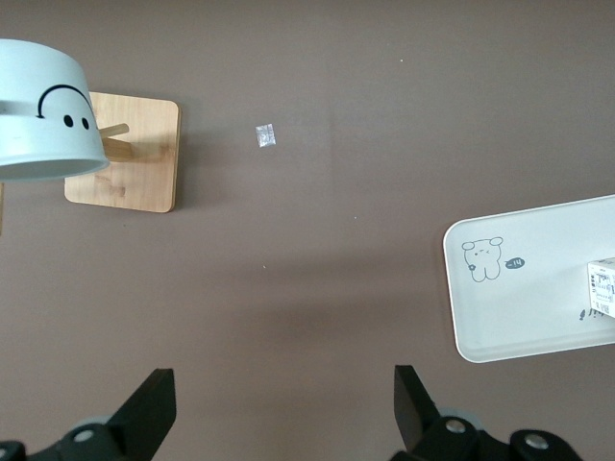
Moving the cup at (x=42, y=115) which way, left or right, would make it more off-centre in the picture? left
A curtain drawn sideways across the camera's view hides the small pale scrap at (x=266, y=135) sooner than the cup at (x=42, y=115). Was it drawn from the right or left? right
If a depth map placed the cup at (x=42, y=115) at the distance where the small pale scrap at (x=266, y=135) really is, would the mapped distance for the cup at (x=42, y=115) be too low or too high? too high
